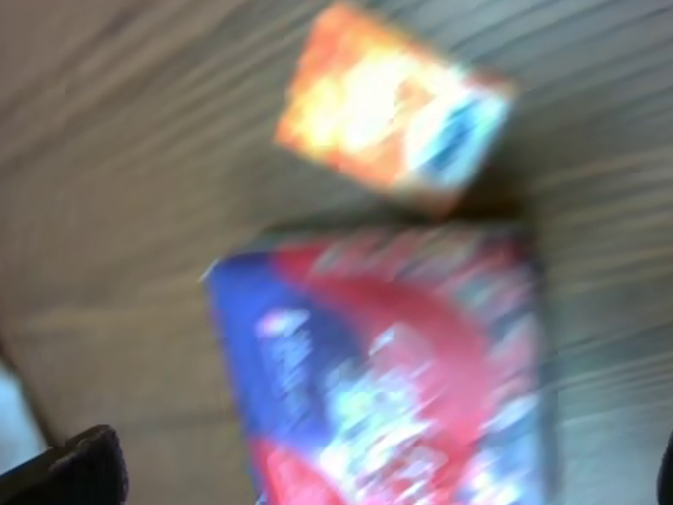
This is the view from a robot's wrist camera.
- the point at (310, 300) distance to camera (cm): 19.7
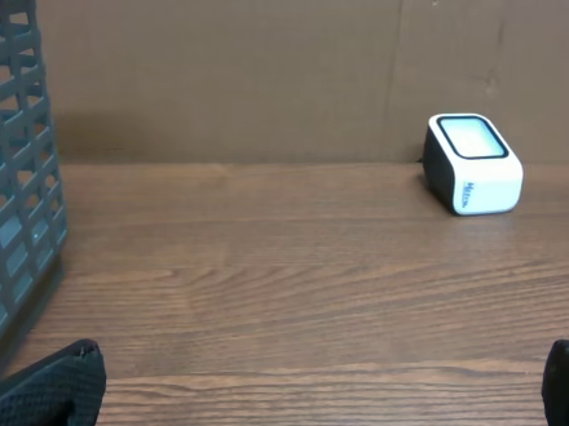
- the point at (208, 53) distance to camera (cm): 56.0
